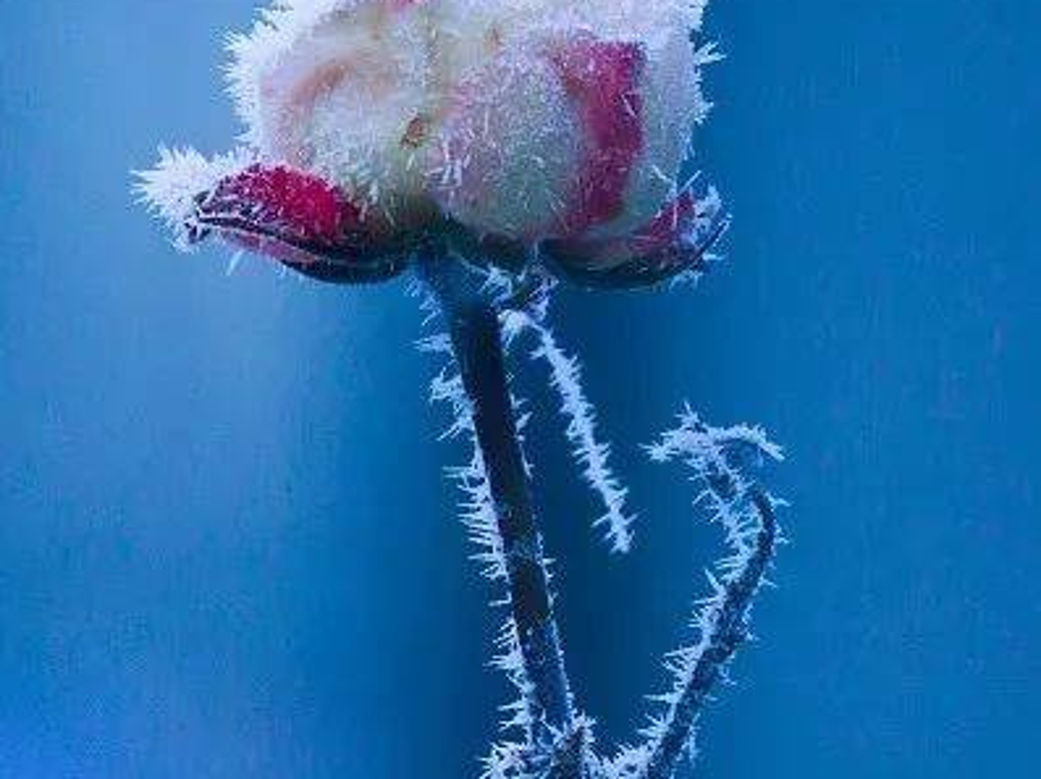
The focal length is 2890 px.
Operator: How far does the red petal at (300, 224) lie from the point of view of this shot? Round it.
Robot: Depth: 23cm.
